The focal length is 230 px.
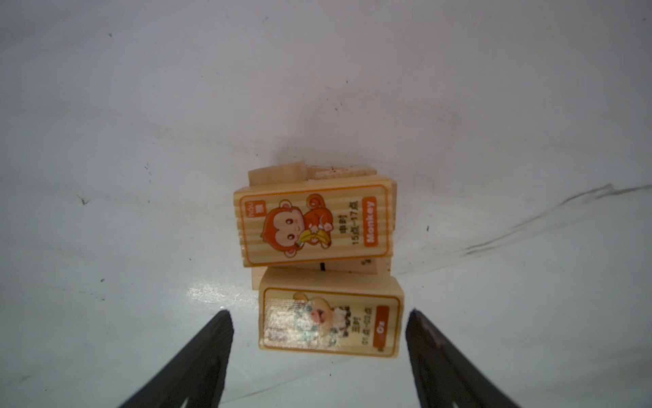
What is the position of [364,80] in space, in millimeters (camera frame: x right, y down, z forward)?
(27, -61, 133)

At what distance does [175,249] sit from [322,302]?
0.378 ft

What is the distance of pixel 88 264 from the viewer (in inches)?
6.19

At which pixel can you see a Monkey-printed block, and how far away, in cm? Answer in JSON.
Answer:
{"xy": [314, 226], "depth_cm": 8.8}

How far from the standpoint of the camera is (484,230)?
14.7 centimetres

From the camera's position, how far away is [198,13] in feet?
0.424

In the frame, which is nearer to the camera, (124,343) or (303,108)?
(303,108)

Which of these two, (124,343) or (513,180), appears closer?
(513,180)

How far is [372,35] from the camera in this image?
5.08 inches

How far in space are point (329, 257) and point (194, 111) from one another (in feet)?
0.381

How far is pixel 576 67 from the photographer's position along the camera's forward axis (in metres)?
0.130

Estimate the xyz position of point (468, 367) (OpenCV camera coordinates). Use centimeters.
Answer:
(4.3, 4.6, 6.5)

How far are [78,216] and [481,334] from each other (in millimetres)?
284

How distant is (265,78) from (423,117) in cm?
9.6

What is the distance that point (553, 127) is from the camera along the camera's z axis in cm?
13.5

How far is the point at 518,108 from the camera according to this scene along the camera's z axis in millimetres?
134

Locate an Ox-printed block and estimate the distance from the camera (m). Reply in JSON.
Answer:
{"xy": [329, 321], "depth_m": 0.095}

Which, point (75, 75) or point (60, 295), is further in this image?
point (60, 295)

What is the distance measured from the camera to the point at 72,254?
0.156 meters
